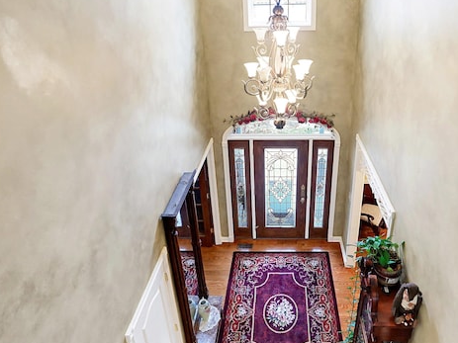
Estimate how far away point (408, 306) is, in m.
2.869
